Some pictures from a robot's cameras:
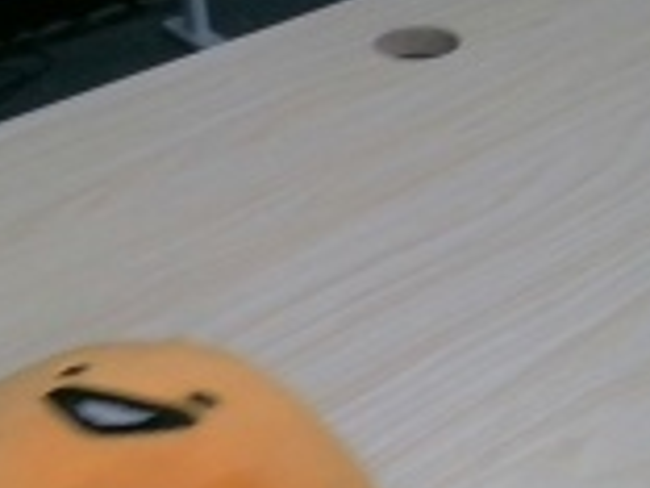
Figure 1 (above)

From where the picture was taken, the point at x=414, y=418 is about 29.3 centimeters away.
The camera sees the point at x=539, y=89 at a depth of 47.7 centimeters.
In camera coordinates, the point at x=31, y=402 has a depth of 15.8 centimeters.
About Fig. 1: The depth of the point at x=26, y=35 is 235.6 centimeters.
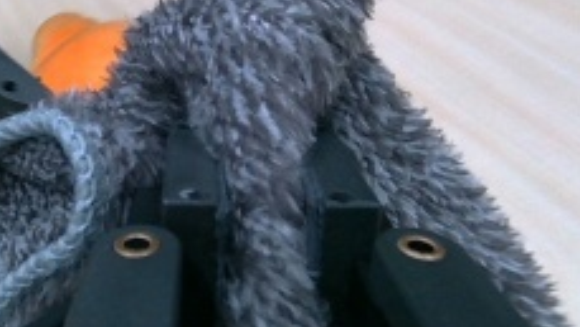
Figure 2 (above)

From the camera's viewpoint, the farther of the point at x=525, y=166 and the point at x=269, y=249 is the point at x=525, y=166.
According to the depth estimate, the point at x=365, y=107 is 9.7 centimeters from the camera.
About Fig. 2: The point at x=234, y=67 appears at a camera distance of 8.0 centimeters.
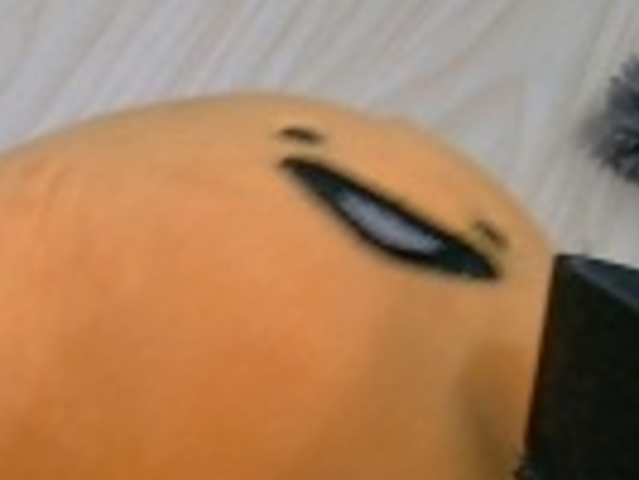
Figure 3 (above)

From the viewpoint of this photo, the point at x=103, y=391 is 12.2 centimeters away.
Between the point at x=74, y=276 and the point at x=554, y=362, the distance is 6.1 centimeters.
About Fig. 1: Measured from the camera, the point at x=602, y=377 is 30.4 centimeters away.
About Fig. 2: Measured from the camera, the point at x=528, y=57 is 31.3 centimeters away.
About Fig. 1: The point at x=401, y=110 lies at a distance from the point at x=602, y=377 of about 20.4 centimeters.
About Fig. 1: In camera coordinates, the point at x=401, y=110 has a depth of 46.6 centimeters.
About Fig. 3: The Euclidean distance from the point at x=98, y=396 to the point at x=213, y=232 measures 2.9 centimeters.
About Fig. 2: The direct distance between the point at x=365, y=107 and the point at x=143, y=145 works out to 3.9 centimeters.
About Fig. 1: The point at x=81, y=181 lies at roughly 42.9 centimeters from the camera.
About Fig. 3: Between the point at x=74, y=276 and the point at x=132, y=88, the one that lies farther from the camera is the point at x=132, y=88.
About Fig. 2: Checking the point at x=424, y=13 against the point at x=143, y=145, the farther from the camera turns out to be the point at x=424, y=13.
